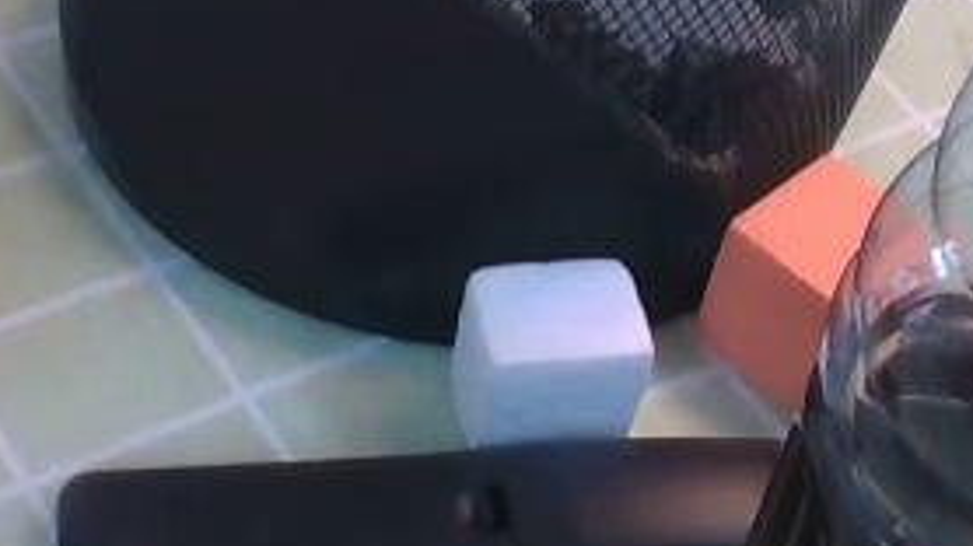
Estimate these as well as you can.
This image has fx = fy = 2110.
(1) How wide does the hand have to open to take the white cube at (551,344), in mm?
Solution: 40 millimetres, roughly.
(2) How far away from the viewer does the white cube at (551,344) sit, in mm?
Solution: 400 millimetres, roughly.
